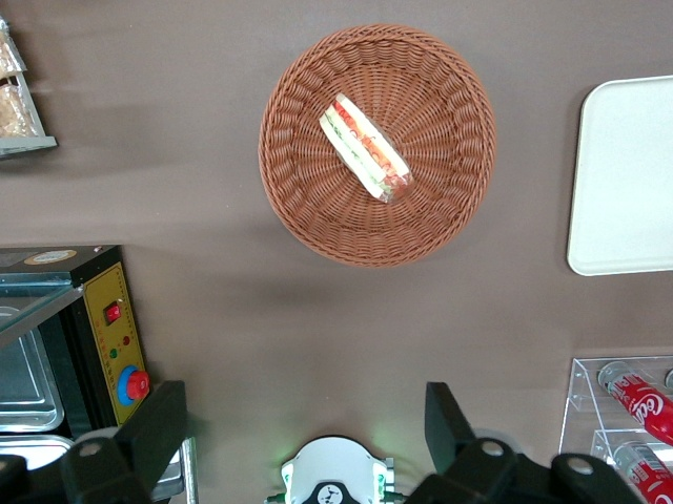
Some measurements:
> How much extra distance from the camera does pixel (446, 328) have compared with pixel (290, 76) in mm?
166 mm
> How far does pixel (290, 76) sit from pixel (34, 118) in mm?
352 mm
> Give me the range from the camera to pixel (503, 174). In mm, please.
562 mm
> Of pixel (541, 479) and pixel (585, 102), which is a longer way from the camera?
Pixel (585, 102)
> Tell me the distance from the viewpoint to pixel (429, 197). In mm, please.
563 mm
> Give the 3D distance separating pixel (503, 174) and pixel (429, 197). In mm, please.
107 mm
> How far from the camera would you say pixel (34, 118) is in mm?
535 mm
